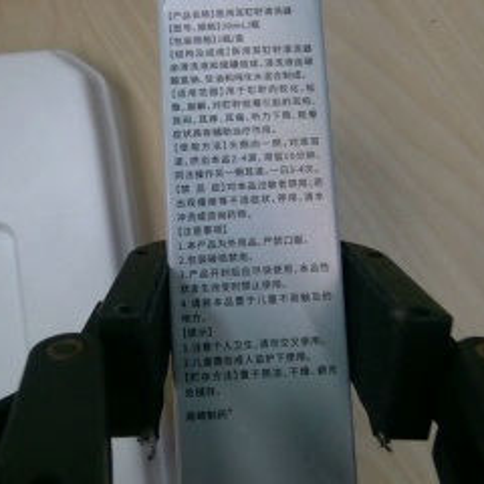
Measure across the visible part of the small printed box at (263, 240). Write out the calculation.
True size ≈ 3.3 cm
Endpoints: (169, 247), (338, 236)
Size in the image = √((338 − 169)² + (247 − 236)²) = 169 px
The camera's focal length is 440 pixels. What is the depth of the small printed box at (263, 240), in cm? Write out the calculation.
Distance = focal length × true size / size in the image = 440 × 3.3 / 169 = 8.6 cm
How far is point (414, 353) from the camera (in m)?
0.068
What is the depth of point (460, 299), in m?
0.174
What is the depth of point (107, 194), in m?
0.152
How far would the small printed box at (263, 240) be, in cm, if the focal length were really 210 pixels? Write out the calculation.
Distance = focal length × true size / size in the image = 210 × 3.3 / 169 = 4.1 cm
